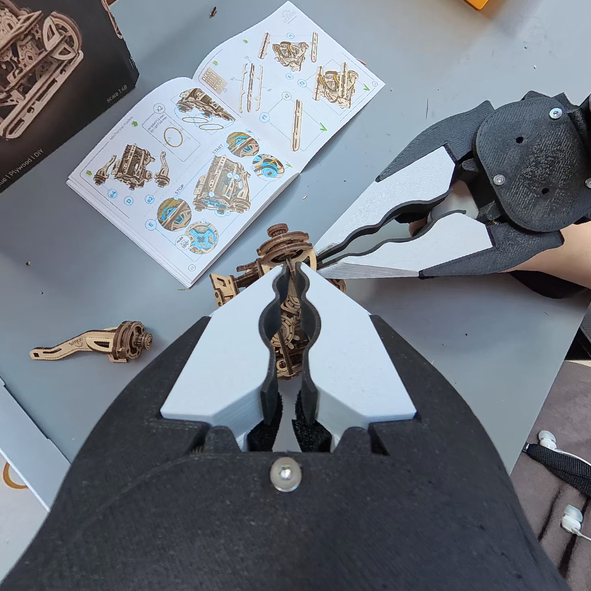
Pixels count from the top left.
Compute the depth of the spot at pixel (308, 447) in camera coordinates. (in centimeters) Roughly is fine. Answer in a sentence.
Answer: The spot at pixel (308, 447) sits about 23 cm away.
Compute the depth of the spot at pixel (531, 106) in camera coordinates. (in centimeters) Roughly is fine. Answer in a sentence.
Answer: The spot at pixel (531, 106) sits about 14 cm away.
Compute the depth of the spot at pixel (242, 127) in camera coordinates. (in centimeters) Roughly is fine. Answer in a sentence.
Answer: The spot at pixel (242, 127) sits about 25 cm away.
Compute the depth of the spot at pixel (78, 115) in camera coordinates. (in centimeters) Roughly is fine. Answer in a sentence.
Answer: The spot at pixel (78, 115) sits about 22 cm away.
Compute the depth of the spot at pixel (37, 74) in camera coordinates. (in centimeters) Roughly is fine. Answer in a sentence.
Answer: The spot at pixel (37, 74) sits about 18 cm away.
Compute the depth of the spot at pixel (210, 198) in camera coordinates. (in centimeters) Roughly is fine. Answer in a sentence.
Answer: The spot at pixel (210, 198) sits about 23 cm away.
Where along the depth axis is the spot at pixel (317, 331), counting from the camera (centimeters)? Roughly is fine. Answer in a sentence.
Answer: The depth is 9 cm.
